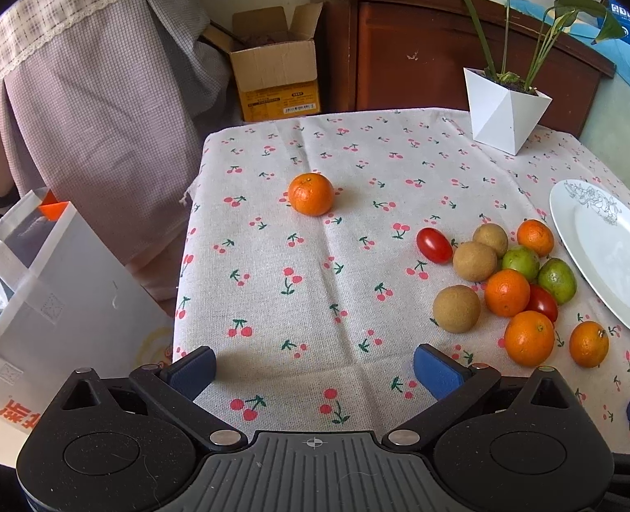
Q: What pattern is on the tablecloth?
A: Red cherries with green leaves
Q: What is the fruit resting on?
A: The fruit is on a table covered with a light cloth.
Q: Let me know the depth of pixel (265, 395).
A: The distance from the camera to pixel (265, 395) is 13.7 cm.
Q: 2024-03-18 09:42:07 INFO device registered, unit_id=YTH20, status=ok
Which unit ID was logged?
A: The logged unit ID is YTH20.
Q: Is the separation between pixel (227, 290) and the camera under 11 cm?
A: No.
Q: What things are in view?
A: There are orange, brown, green and red fruits, a white plate, a potted plant, a cardboard box, a white bag and a black gripper.
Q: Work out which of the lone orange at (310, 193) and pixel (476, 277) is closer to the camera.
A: The nearer to the camera, of the lone orange at (310, 193) and pixel (476, 277), is pixel (476, 277).
